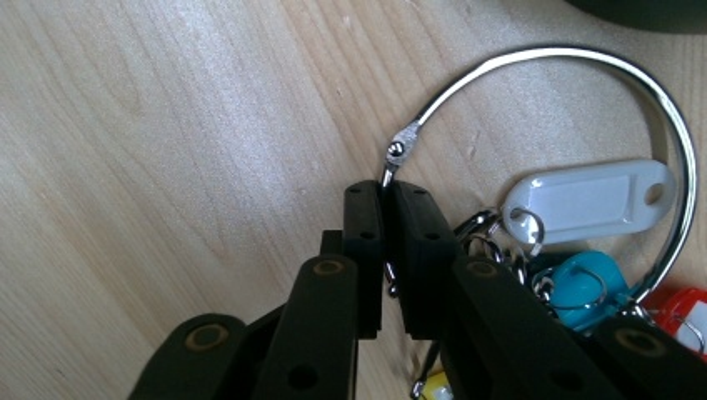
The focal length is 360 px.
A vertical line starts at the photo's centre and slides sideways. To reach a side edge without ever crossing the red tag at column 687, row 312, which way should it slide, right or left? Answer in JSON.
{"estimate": "left"}
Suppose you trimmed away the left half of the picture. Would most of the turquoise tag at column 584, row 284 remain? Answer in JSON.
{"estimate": "yes"}
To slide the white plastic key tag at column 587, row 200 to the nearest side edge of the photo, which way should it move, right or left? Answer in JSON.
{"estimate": "right"}
